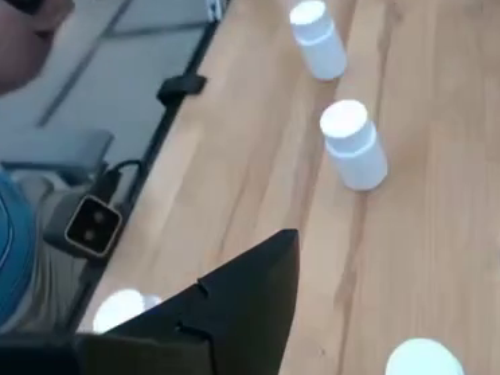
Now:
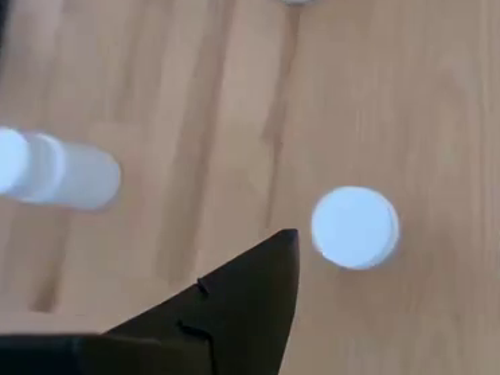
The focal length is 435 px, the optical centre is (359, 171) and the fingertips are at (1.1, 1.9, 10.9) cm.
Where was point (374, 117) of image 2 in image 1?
[434, 283]
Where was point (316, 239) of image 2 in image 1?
out of view
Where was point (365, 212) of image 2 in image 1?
[434, 362]
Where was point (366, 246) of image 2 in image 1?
out of view
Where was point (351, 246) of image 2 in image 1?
out of view
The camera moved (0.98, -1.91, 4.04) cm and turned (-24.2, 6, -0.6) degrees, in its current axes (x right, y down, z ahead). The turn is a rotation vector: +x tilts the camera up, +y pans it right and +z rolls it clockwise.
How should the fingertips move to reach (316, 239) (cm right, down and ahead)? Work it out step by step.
In image 1: out of view, so can't triangulate
Depth ≈ 19.7 cm
Right of the camera = (x − centre x) × depth / focal length = (316 − 359) × 19.7 / 435 = -1.9 cm
Down from the camera = (y − centre y) × depth / focal length = (239 − 171) × 19.7 / 435 = 3.1 cm
From the fingertips = (right, down, depth) − fingertips = (-1.9, 3.1, 19.7) − (1.1, 1.9, 10.9) = (-3.0, 1.2, 8.8) cm
Between the fingers? no
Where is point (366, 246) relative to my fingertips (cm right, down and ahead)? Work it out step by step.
In image 1: out of view, so can't triangulate
Depth ≈ 19.3 cm
Right of the camera = (x − centre x) × depth / focal length = (366 − 359) × 19.3 / 435 = 0.3 cm
Down from the camera = (y − centre y) × depth / focal length = (246 − 171) × 19.3 / 435 = 3.3 cm
From the fingertips = (right, down, depth) − fingertips = (0.3, 3.3, 19.3) − (1.1, 1.9, 10.9) = (-0.8, 1.4, 8.4) cm
Between the fingers? no
